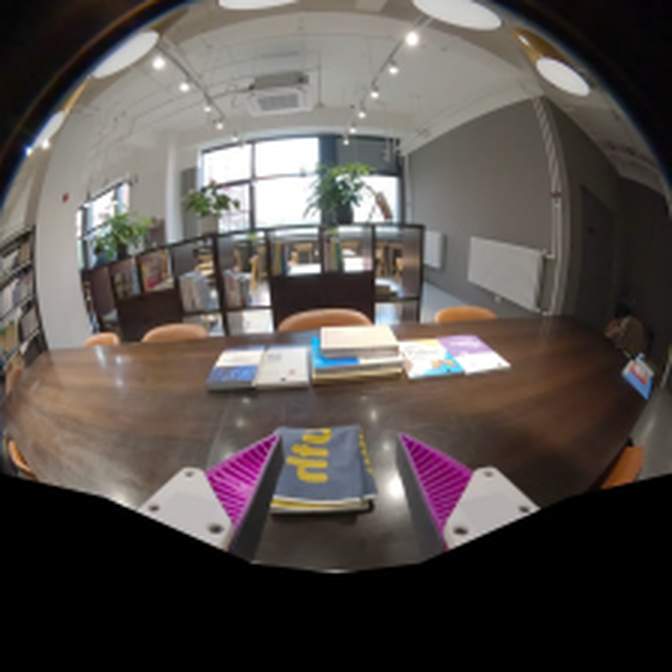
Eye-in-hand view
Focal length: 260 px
distance between the spot at pixel <523, 292> and the spot at pixel <178, 235> (m): 6.77
the spot at pixel <277, 427> camera range (m): 0.57
closest to lens, the spot at pixel <142, 370> or the spot at pixel <178, 235>: spot at pixel <142, 370>
the spot at pixel <436, 289> depth from viewpoint (m): 4.86
the spot at pixel <523, 292> camera depth (m): 2.40
the spot at pixel <262, 541> camera distance (m): 0.30
